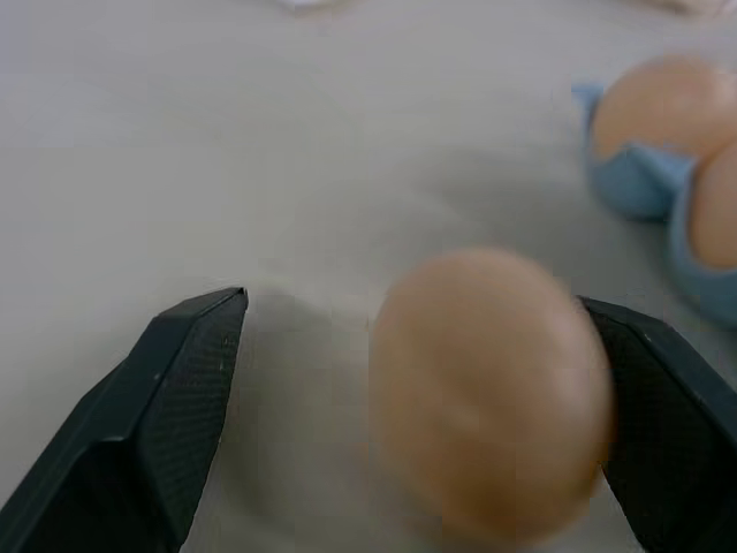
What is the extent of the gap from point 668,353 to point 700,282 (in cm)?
6.0

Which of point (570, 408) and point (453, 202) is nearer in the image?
point (570, 408)

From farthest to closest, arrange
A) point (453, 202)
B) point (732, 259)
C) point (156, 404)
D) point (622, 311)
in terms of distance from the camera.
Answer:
point (453, 202) > point (732, 259) > point (622, 311) > point (156, 404)

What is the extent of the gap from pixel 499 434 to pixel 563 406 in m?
0.01

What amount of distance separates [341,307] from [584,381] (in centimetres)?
6.0

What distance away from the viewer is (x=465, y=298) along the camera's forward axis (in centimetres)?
7.2

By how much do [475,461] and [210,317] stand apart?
0.157ft

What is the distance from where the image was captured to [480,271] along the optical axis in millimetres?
75

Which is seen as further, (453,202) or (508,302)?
(453,202)

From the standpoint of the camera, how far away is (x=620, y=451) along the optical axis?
0.07 meters

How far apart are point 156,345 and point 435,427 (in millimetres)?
43

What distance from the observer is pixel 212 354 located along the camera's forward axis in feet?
0.26

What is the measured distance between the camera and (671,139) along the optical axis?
4.72 inches

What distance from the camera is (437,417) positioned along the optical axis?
6.8 centimetres

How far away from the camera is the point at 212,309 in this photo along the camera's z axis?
7.9cm

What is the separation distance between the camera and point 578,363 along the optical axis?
0.225 feet

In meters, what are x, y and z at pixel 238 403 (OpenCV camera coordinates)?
(-0.026, 0.025, 0.093)

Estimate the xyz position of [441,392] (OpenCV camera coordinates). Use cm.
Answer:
(1.1, 1.7, 6.9)

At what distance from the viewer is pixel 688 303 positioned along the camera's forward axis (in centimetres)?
12.6

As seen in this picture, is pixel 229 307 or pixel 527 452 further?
pixel 229 307

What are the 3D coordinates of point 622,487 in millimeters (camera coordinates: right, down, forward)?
(41, 33, 72)

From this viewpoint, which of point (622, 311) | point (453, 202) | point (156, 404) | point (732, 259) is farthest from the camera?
point (453, 202)

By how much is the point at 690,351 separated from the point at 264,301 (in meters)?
0.09
